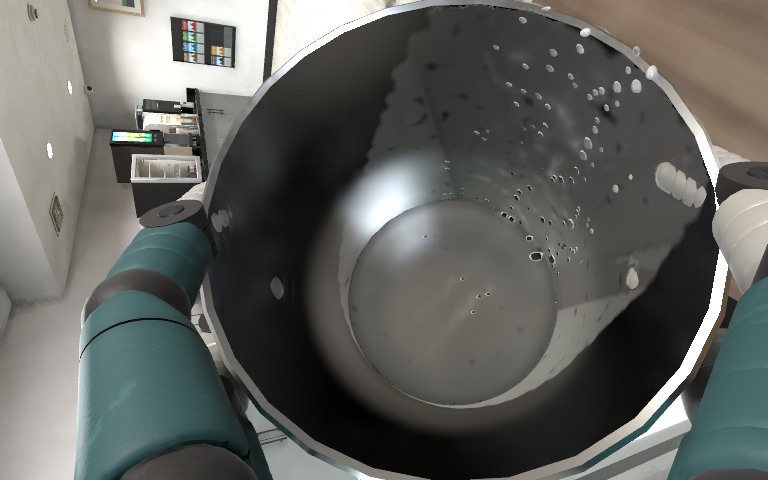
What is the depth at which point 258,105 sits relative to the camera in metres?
0.125

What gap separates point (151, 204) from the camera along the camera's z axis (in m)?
4.126

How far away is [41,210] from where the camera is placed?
120.73 inches

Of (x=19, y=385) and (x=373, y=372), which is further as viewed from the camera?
(x=19, y=385)

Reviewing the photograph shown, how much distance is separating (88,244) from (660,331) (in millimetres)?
4739

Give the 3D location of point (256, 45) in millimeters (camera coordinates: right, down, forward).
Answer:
(-1560, -2380, 5080)

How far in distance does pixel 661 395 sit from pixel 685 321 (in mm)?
20

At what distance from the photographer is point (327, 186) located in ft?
0.592

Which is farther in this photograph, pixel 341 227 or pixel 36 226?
pixel 36 226

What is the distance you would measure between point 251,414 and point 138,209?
2.611 meters

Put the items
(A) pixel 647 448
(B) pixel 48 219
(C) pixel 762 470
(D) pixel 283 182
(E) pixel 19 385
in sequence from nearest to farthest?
(C) pixel 762 470
(D) pixel 283 182
(A) pixel 647 448
(E) pixel 19 385
(B) pixel 48 219

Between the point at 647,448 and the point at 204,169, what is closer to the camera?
the point at 647,448

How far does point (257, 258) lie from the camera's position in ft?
0.459

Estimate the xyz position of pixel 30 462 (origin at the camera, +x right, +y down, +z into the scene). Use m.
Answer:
(-2.236, 1.407, 2.626)

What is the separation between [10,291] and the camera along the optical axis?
322.2 centimetres

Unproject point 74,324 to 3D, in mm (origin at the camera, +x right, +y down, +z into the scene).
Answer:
(-2478, 677, 3324)

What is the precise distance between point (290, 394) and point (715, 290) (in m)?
0.102

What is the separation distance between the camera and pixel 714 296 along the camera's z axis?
0.287ft

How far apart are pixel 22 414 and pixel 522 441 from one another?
12.536ft

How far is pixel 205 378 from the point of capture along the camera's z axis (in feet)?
0.199

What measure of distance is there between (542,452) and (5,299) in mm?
4307

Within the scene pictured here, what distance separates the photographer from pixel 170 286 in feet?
0.274

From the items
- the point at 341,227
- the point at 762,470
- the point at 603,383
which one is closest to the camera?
the point at 762,470
